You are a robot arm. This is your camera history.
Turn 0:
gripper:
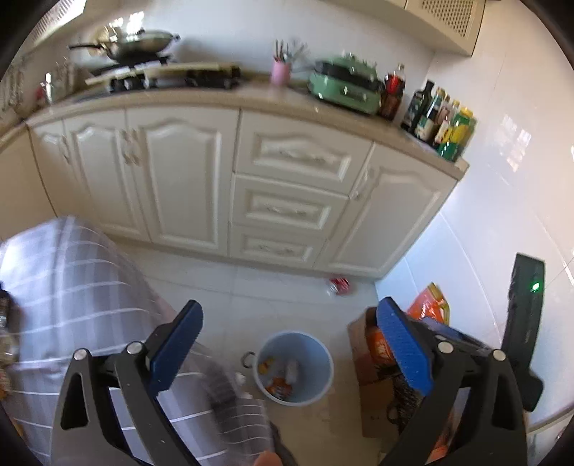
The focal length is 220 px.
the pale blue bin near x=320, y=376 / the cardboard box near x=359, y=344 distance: 10.8 inches
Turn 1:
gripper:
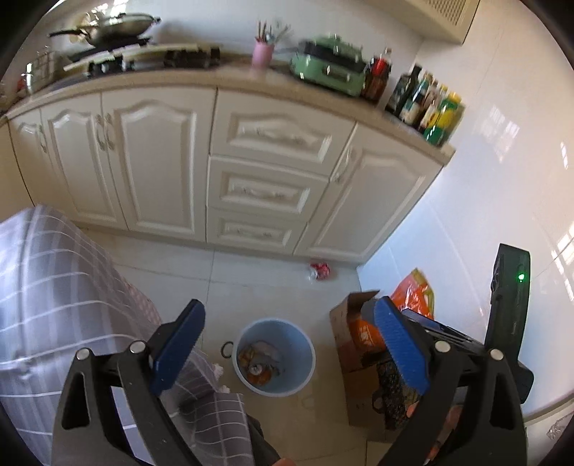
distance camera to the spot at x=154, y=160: 24.3 inches
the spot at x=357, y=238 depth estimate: 39.0 inches
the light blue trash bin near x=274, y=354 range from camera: 30.2 inches
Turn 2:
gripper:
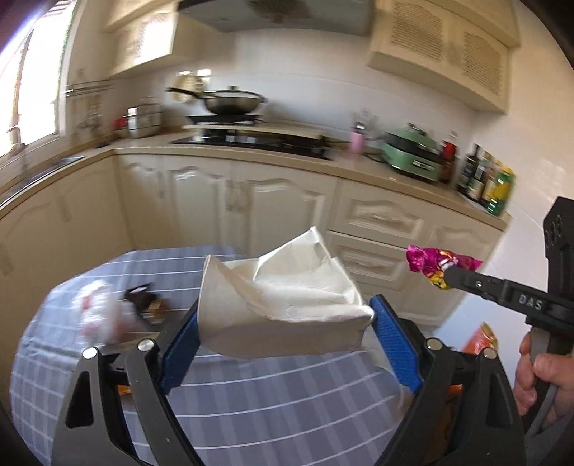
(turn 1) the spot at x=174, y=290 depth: 33.6 inches
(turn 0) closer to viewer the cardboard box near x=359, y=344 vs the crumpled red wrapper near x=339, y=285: the cardboard box
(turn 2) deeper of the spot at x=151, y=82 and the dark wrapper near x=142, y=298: the spot at x=151, y=82
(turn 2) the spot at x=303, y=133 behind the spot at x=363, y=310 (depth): 28.1 inches
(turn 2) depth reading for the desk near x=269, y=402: 7.5 inches
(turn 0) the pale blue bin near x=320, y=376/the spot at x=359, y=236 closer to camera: the pale blue bin near x=320, y=376
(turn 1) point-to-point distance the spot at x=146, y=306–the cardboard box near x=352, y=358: 28.9 inches
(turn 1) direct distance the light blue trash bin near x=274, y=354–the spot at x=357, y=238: 24.5 inches
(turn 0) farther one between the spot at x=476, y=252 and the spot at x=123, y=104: the spot at x=476, y=252
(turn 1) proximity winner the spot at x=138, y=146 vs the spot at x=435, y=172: the spot at x=138, y=146
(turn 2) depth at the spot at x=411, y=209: 29.0 inches
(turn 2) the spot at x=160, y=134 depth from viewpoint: 47.3 inches
